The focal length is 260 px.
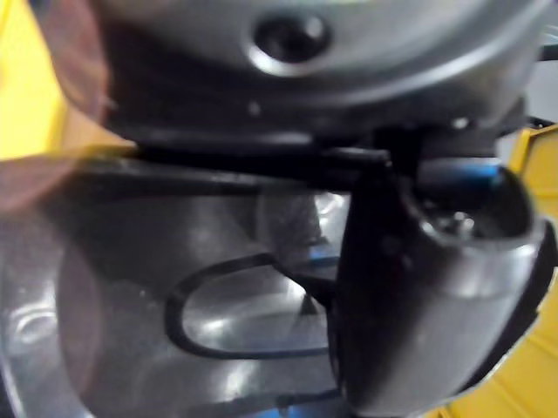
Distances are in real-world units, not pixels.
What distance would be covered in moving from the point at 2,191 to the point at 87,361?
71 mm

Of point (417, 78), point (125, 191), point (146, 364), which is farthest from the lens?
point (146, 364)

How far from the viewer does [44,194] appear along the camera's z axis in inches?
2.93

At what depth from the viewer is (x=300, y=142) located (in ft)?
0.175

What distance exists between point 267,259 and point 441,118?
78 mm

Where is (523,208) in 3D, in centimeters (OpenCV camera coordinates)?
(4.3, -0.3, 4.8)

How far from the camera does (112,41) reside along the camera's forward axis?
43 millimetres

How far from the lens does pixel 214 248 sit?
0.102 meters

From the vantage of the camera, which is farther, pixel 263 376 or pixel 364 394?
pixel 263 376

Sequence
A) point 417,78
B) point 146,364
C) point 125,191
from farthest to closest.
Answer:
point 146,364 → point 125,191 → point 417,78

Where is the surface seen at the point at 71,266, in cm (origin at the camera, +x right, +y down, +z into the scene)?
(-7.8, 1.6, 9.1)

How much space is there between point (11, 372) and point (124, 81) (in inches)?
4.00

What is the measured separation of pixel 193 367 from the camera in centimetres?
11.6

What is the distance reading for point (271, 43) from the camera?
0.136 feet

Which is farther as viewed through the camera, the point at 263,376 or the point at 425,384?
the point at 263,376

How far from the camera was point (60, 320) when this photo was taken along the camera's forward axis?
0.093m

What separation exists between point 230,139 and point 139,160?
0.039 m

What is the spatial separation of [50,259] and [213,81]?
0.087 metres

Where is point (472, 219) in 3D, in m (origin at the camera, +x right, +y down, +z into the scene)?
(0.035, -0.001, 0.051)

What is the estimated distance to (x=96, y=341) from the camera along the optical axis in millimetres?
102

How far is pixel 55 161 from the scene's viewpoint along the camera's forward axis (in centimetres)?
7.2

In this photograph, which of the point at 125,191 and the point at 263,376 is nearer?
the point at 125,191
